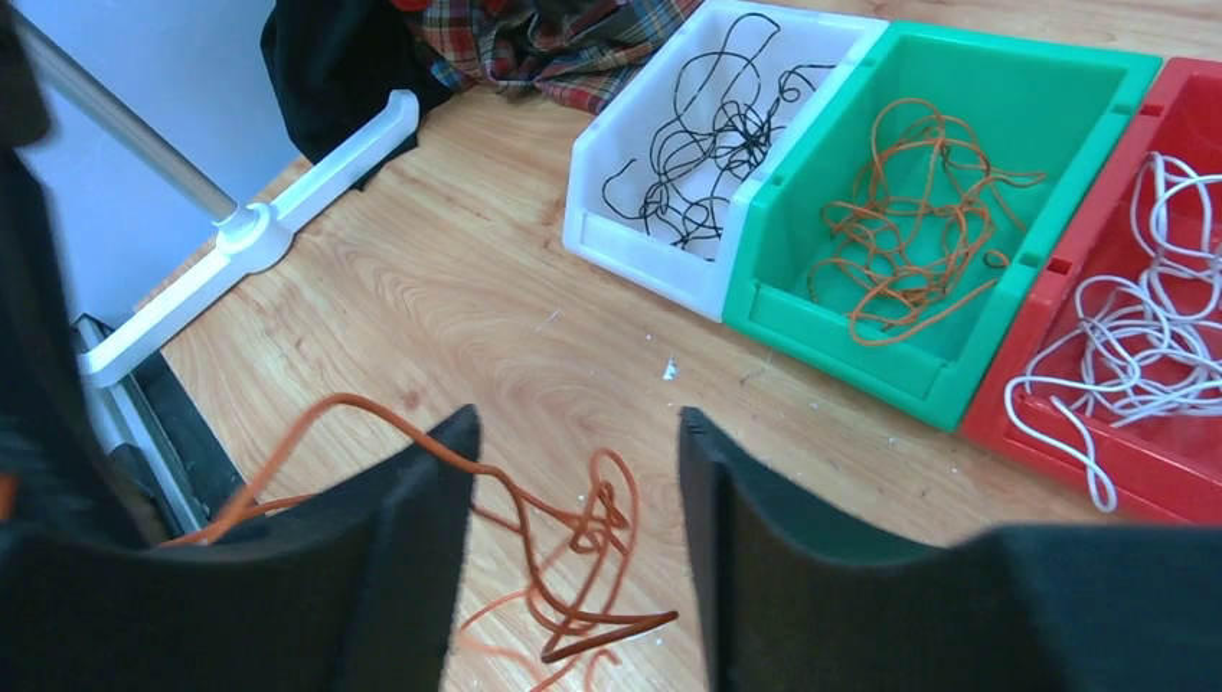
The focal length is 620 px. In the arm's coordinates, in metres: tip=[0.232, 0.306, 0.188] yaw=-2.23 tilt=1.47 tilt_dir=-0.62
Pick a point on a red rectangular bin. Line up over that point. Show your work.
Red rectangular bin: at (1160, 454)
Where the gripper would land: (709, 588)
Error right in the picture ≈ 0.174 m
Error up in the picture ≈ 0.024 m
Picture right, in the arm's axes = (cos(yaw), sin(yaw)) = (cos(-2.23), sin(-2.23)) = (-0.612, -0.790)
Picture up, in the arm's axes = (-sin(yaw), cos(yaw)) = (0.790, -0.612)
Move = error right × picture right + error up × picture up = 0.174 × (-0.612, -0.790) + 0.024 × (0.790, -0.612) = (-0.088, -0.152) m
Target = tip + move = (0.232, 0.306) + (-0.088, -0.152) = (0.144, 0.154) m
Length of the move = √((-0.088)² + (-0.152)²) = 0.176 m
Lined up before the move (within 0.02 m)? 0.176 ≥ 0.02, so no
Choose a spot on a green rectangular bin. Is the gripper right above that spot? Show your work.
Green rectangular bin: at (1045, 97)
Where the gripper would land: (709, 588)
Error right in the picture ≈ 0.196 m
Error up in the picture ≈ 0.201 m
Picture right, in the arm's axes = (cos(yaw), sin(yaw)) = (cos(-2.23), sin(-2.23)) = (-0.612, -0.790)
Picture up, in the arm's axes = (-sin(yaw), cos(yaw)) = (0.790, -0.612)
Move = error right × picture right + error up × picture up = 0.196 × (-0.612, -0.790) + 0.201 × (0.790, -0.612) = (0.039, -0.278) m
Target = tip + move = (0.232, 0.306) + (0.039, -0.278) = (0.271, 0.028) m
Length of the move = √(0.039² + (-0.278)²) = 0.281 m
Lined up (within 0.02 m)? 0.281 ≥ 0.02, so no
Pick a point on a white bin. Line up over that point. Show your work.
White bin: at (820, 36)
Where the gripper would land: (709, 588)
Error right in the picture ≈ 0.104 m
Error up in the picture ≈ 0.277 m
Picture right, in the arm's axes = (cos(yaw), sin(yaw)) = (cos(-2.23), sin(-2.23)) = (-0.612, -0.790)
Picture up, in the arm's axes = (-sin(yaw), cos(yaw)) = (0.790, -0.612)
Move = error right × picture right + error up × picture up = 0.104 × (-0.612, -0.790) + 0.277 × (0.790, -0.612) = (0.155, -0.252) m
Target = tip + move = (0.232, 0.306) + (0.155, -0.252) = (0.387, 0.054) m
Length of the move = √(0.155² + (-0.252)²) = 0.296 m
Lined up before the move (within 0.02 m)? 0.296 ≥ 0.02, so no
